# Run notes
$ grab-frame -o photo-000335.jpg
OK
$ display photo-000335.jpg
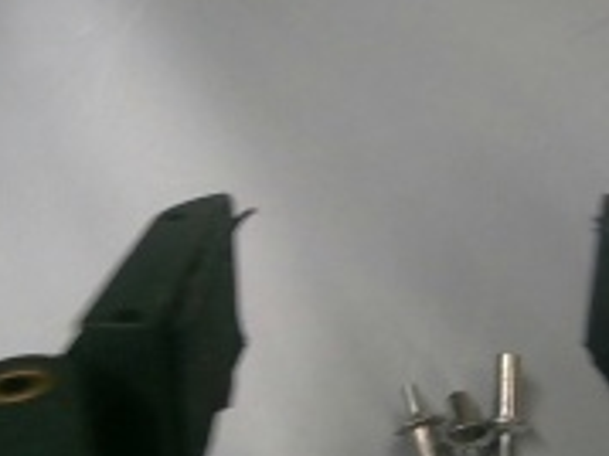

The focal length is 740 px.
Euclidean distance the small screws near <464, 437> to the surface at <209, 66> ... 12.3 centimeters
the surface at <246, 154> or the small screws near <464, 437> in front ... The small screws near <464, 437>
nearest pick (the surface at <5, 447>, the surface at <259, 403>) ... The surface at <5, 447>
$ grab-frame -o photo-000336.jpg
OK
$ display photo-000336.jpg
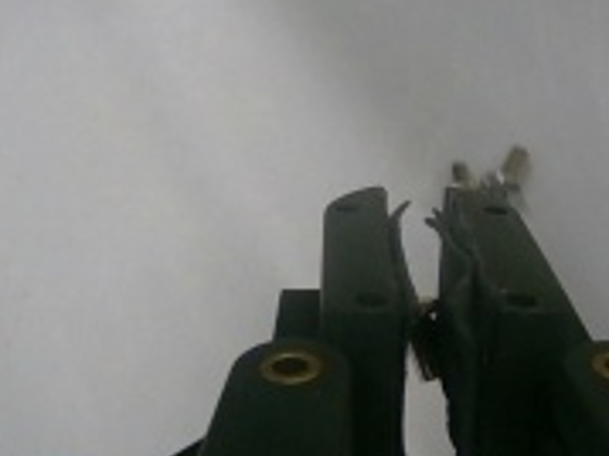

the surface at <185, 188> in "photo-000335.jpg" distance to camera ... 17.7 centimeters
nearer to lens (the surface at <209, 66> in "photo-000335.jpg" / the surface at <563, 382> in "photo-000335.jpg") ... The surface at <563, 382> in "photo-000335.jpg"
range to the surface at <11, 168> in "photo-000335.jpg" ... 19.0 centimeters
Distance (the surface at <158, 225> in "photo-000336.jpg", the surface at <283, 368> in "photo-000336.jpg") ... 9.0 centimeters
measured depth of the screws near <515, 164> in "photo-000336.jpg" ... 15.8 centimeters
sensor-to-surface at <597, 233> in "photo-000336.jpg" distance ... 14.9 centimeters
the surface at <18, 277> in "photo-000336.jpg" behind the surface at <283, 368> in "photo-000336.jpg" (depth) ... 8.1 centimeters
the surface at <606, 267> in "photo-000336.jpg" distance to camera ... 14.5 centimeters
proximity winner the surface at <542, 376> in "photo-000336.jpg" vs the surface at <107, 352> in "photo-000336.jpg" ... The surface at <542, 376> in "photo-000336.jpg"
